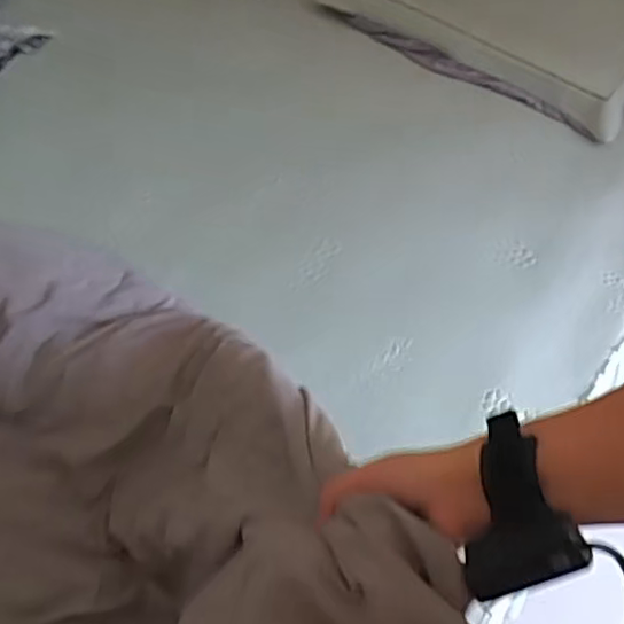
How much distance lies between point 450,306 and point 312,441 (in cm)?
53.7

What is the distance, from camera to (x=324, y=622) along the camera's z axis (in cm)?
44.7

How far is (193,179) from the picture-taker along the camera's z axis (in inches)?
46.85

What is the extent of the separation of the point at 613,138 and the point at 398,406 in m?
0.615

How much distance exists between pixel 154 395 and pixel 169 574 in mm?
176

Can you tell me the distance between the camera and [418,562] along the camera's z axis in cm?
44.7

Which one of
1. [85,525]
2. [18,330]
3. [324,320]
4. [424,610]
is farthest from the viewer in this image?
[324,320]

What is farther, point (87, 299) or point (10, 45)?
point (10, 45)

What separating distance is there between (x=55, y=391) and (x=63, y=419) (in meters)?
0.032

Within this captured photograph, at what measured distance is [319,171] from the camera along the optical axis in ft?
3.948

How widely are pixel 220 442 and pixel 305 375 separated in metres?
0.348

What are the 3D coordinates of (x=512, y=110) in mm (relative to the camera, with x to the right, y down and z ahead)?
(371, -372, 1267)

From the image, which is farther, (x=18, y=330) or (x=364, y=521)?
(x=18, y=330)

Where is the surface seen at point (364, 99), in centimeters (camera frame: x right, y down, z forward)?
(9.7, -38.7, 127.1)

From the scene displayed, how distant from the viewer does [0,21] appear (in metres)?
1.316

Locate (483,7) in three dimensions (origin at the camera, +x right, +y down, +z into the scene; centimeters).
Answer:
(33.2, -58.9, 131.3)

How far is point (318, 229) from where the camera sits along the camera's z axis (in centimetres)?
111.1

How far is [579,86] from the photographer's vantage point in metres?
1.230

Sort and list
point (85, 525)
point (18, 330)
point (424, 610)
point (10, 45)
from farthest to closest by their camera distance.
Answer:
point (10, 45), point (18, 330), point (85, 525), point (424, 610)

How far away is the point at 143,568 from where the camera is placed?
73.8 centimetres

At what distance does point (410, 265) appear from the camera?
1.070 meters

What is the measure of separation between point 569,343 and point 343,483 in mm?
659

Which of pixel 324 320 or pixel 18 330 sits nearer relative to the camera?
pixel 18 330
